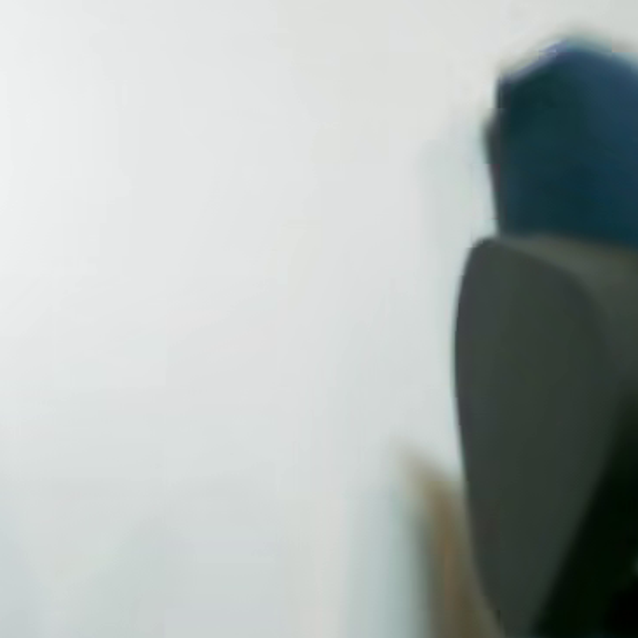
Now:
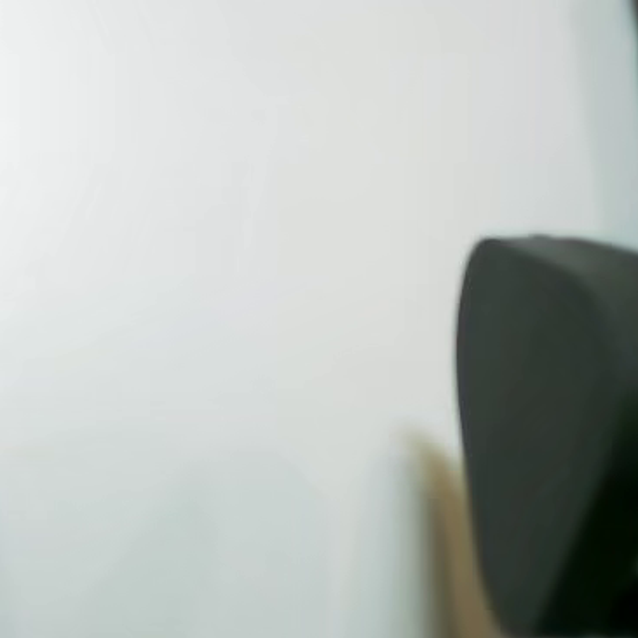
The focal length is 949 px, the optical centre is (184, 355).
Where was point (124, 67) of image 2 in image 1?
out of view
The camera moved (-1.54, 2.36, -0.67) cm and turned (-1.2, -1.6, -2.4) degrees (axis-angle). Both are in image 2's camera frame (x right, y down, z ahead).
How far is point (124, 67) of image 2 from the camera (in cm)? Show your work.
Match in image 1: out of view, so can't triangulate
Estimated depth: about 14.7 cm
